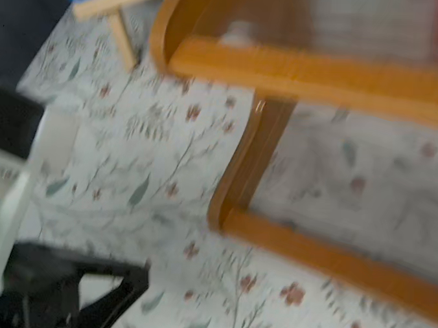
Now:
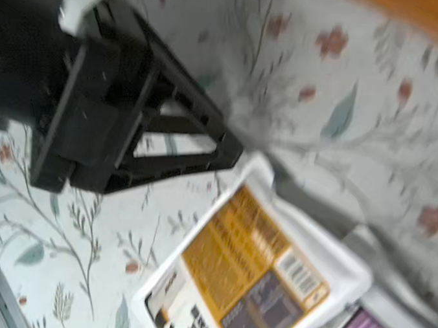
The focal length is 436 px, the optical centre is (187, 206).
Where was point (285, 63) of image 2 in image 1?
[260, 312]
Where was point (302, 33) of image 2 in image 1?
[268, 289]
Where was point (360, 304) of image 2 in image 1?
out of view
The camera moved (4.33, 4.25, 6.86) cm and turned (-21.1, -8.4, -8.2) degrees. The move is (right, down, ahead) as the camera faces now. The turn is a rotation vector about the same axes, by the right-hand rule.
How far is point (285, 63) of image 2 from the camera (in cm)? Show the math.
In image 1: (260, 312)
Lens distortion: small, but non-square pixels can throw off triangulation
Depth by eye ≈ 25.2 cm
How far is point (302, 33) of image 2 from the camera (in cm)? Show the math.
In image 1: (268, 289)
Lens distortion: small, but non-square pixels can throw off triangulation
Depth by eye ≈ 24.9 cm
